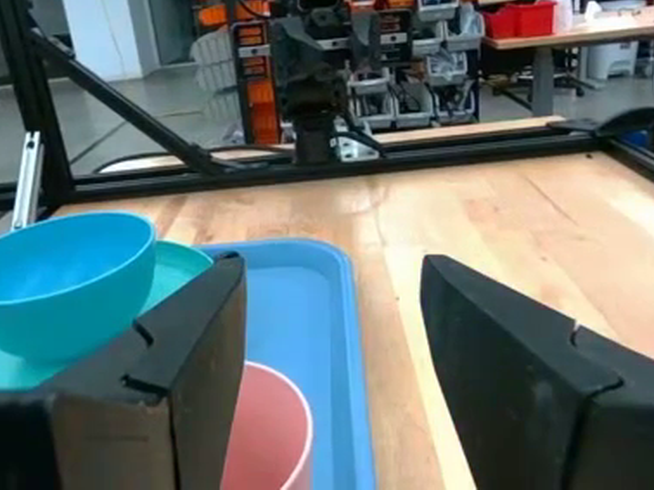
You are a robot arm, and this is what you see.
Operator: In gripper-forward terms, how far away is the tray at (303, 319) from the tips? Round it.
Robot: 11 inches
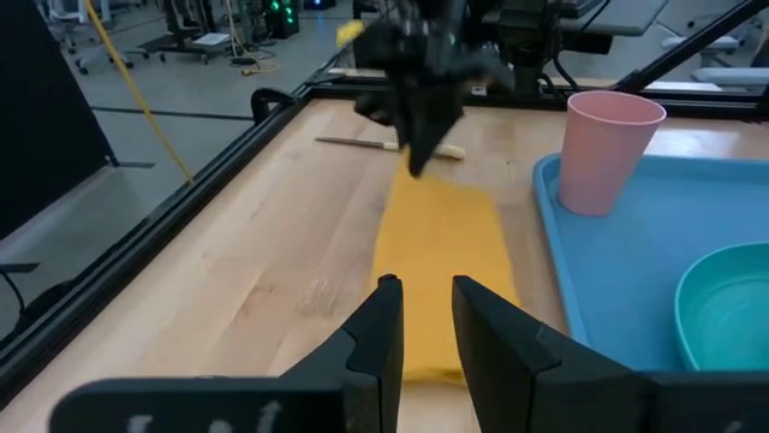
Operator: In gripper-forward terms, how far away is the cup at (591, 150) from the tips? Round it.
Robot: 10 inches
